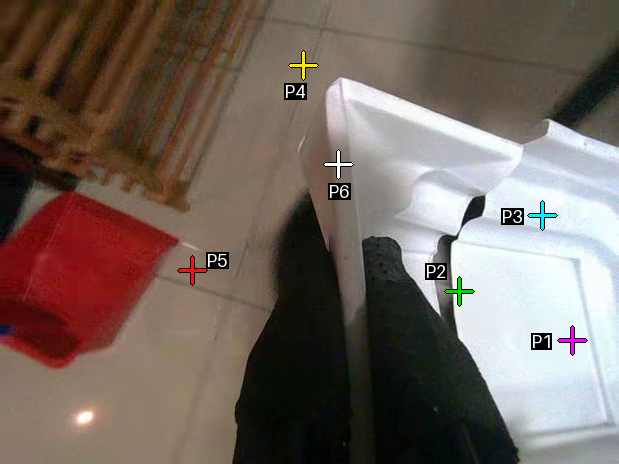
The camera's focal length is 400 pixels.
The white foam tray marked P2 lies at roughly 14.5 cm from the camera.
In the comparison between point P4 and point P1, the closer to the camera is point P1.
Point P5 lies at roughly 68.5 cm from the camera.
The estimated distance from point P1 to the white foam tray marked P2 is 5.7 cm.
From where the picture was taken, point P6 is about 7.5 cm away.
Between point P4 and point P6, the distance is 74.6 cm.
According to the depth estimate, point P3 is 14.9 cm from the camera.
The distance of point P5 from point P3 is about 61.6 cm.
